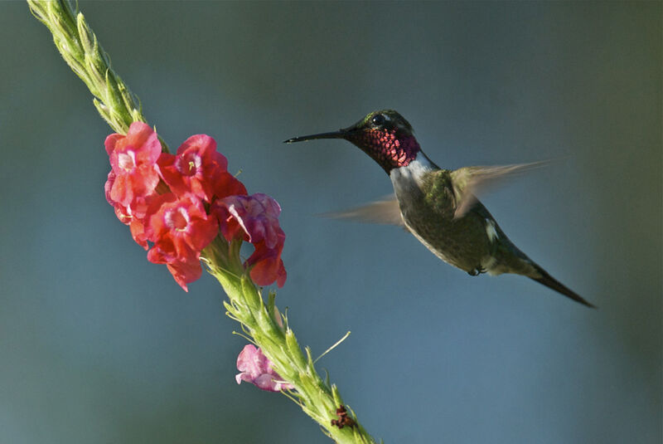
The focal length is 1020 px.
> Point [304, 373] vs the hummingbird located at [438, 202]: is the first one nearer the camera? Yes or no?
yes
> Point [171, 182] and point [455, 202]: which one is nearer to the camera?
point [171, 182]
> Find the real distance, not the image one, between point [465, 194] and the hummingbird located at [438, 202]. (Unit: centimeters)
0.7 cm
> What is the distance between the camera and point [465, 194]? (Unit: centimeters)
21.0 cm
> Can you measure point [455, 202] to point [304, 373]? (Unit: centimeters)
7.2 cm
